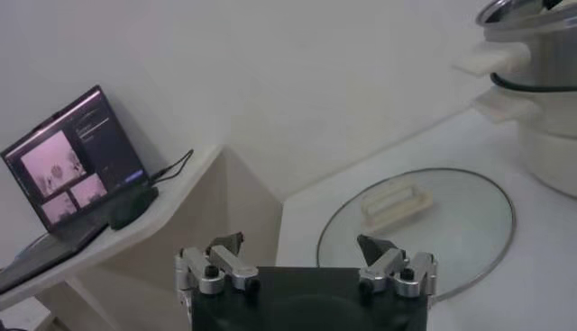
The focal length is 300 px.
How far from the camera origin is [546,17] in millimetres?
253

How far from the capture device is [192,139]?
0.713 m

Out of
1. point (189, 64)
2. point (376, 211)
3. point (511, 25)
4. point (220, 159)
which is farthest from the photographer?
point (220, 159)

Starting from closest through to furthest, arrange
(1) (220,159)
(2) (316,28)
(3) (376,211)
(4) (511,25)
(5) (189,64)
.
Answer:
1. (4) (511,25)
2. (3) (376,211)
3. (2) (316,28)
4. (5) (189,64)
5. (1) (220,159)

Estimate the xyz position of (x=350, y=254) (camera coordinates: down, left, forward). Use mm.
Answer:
(131, -90, 441)

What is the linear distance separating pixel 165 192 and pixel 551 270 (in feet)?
1.815

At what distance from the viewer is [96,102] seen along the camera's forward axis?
0.671 metres

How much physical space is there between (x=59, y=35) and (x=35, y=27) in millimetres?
52

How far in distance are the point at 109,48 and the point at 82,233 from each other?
400 mm

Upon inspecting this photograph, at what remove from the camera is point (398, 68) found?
24.23 inches

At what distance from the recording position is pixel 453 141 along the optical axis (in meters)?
0.563

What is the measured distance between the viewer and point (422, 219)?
43.4 centimetres

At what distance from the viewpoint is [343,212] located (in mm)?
549

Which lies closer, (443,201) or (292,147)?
(443,201)

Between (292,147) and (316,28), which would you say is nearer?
(316,28)

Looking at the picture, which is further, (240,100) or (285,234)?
(240,100)

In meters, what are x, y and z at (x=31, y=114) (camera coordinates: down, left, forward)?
(-0.129, 0.636, 0.721)

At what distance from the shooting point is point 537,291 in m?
0.280

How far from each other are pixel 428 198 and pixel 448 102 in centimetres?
32.0

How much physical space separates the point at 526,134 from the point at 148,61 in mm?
695

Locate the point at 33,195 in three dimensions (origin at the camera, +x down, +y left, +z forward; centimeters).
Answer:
(7.4, 66.6, 76.3)

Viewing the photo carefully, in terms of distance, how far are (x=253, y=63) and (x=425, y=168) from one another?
406 millimetres

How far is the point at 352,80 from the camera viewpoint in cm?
63.2
